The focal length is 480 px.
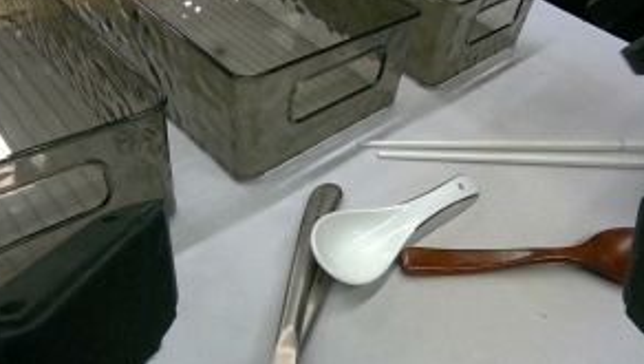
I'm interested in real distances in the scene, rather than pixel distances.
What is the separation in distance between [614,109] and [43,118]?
44.8 centimetres

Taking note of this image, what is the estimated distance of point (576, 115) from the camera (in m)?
0.39

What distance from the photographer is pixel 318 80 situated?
0.38 m

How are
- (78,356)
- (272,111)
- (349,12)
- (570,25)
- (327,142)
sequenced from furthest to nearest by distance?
(570,25), (349,12), (327,142), (272,111), (78,356)

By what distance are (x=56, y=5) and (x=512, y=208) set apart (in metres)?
0.31

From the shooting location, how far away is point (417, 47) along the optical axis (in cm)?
38.0

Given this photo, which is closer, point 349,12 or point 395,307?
point 395,307

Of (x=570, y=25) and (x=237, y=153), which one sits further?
(x=570, y=25)

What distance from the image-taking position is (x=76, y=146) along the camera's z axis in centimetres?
20.1

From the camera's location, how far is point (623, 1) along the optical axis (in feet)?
0.95

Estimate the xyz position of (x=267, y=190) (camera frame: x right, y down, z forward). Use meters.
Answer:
(-0.032, 0.005, 0.294)

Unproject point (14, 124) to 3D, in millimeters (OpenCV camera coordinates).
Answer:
(-188, -35, 307)

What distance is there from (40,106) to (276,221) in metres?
0.17

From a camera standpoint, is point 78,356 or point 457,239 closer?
point 78,356

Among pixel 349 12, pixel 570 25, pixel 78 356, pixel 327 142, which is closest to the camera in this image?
pixel 78 356

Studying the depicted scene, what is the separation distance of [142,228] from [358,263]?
18.0 cm

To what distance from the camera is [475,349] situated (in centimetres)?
23.4

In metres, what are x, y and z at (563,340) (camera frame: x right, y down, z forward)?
(0.127, 0.084, 0.242)

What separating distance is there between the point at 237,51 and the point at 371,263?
226mm

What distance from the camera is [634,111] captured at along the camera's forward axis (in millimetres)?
409

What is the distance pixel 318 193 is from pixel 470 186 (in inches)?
3.90

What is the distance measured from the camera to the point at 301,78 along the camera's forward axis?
0.27 metres

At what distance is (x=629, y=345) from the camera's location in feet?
0.80
